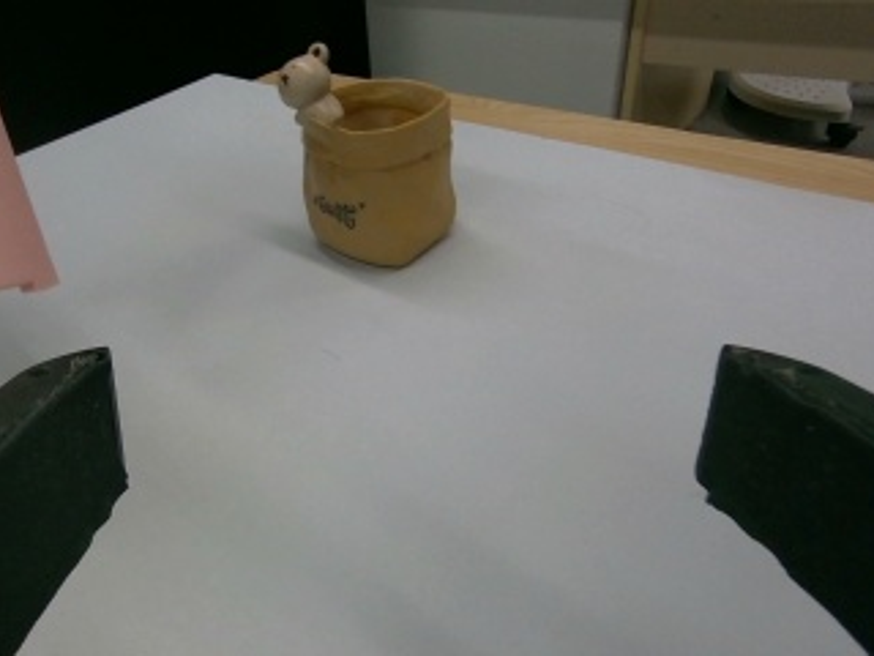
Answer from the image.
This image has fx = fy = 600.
Q: Would someone who claims the pink vented hairbrush lies left of the image centre be mistaken?
A: no
Q: Moving sideways, through which edge could the pink vented hairbrush leave the frame after the shorter trip: left or right?
A: left
